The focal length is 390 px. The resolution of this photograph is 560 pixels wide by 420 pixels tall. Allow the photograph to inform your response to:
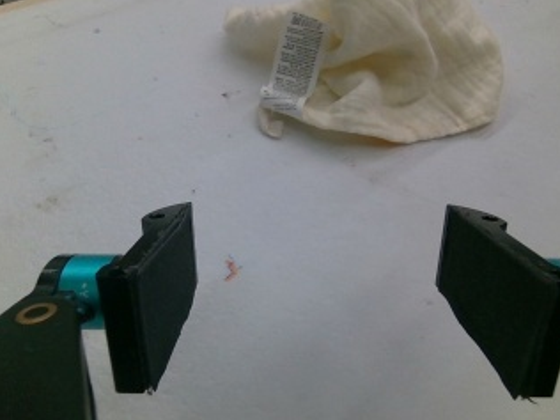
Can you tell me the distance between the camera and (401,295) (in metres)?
0.167

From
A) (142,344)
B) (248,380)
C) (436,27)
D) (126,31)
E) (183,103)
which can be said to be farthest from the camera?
(126,31)

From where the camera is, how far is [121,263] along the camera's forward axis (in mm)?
74

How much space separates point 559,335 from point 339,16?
191 millimetres

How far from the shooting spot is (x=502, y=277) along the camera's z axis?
7.9cm

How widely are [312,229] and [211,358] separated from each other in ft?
0.250

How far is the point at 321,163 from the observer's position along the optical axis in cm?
22.0

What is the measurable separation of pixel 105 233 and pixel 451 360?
0.542 ft

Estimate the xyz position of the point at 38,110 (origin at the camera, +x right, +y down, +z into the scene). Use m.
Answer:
(-0.161, -0.066, 0.254)

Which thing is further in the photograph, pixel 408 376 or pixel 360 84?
pixel 360 84

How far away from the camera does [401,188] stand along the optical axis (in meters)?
0.207

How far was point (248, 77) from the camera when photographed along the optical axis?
0.278 meters

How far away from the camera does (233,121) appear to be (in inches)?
9.66

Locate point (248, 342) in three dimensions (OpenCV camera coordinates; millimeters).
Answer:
(-12, 54, 155)

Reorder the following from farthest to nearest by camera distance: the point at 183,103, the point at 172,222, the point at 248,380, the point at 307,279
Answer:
1. the point at 183,103
2. the point at 307,279
3. the point at 248,380
4. the point at 172,222

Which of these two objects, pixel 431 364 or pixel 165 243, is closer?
pixel 165 243

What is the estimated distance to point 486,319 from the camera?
0.084 m

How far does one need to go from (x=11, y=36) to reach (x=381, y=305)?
0.364m

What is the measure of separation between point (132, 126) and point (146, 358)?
200 mm

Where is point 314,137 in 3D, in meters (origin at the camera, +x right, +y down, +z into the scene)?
(0.021, -0.044, 0.235)

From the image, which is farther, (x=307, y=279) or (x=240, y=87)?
(x=240, y=87)

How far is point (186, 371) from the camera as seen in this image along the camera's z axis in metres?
0.147

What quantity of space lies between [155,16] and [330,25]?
196 millimetres
